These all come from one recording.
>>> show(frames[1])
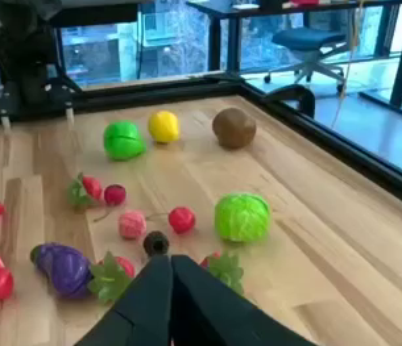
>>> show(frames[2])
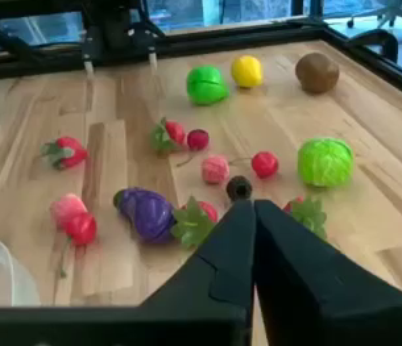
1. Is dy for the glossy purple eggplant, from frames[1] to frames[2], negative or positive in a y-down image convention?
negative
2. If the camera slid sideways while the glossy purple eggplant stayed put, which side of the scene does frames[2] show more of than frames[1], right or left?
left
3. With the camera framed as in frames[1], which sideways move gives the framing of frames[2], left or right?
left
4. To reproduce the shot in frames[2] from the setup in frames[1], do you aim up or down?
down
